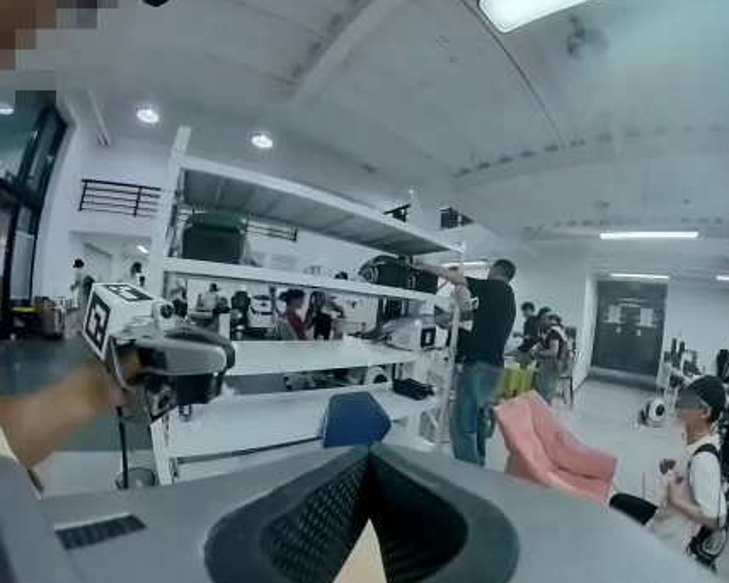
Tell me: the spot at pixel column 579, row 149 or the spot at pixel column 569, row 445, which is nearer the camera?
The spot at pixel column 569, row 445.
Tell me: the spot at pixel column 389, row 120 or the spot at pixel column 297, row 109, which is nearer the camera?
The spot at pixel column 297, row 109.
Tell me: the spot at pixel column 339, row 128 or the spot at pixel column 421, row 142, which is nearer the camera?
The spot at pixel column 339, row 128.
